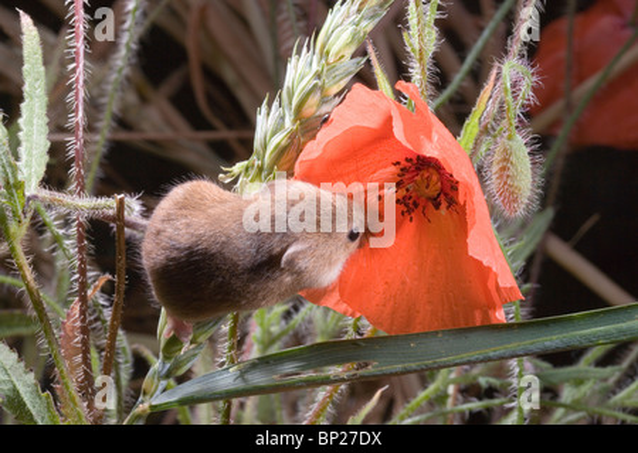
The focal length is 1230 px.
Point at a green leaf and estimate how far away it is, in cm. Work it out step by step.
Position in the image: (33, 109)
Edge pixels: (26, 14), (33, 191)
Span in pixels = √((33 − 26)² + (191 − 14)²) = 177 px
Actual span ≈ 4.7 cm
Depth = focal length × actual span ÷ span in pixels = 1230 × 4.7 ÷ 177 = 32.7 cm
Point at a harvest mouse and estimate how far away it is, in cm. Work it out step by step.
Position in the image: (244, 248)
Edge pixels: (145, 268), (360, 222)
Span in pixels = √((360 − 145)² + (268 − 222)²) = 220 px
Actual span ≈ 5.4 cm
Depth = focal length × actual span ÷ span in pixels = 1230 × 5.4 ÷ 220 = 30.2 cm
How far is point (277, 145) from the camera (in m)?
0.313
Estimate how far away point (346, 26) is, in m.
0.312
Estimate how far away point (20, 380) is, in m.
0.318
